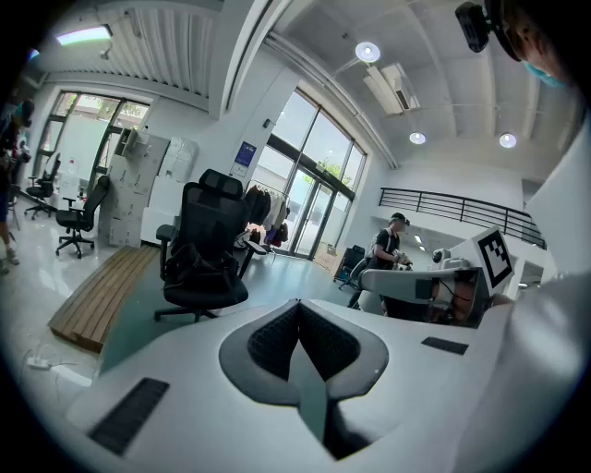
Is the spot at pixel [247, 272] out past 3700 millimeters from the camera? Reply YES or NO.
NO
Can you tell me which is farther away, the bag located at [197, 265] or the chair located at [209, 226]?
The chair
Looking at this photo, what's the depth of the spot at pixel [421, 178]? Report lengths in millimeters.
4029 millimeters
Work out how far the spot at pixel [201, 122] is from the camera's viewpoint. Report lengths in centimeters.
184.9 centimeters
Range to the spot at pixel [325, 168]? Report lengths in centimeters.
388.7 centimeters
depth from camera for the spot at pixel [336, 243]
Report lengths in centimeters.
494.0 centimeters
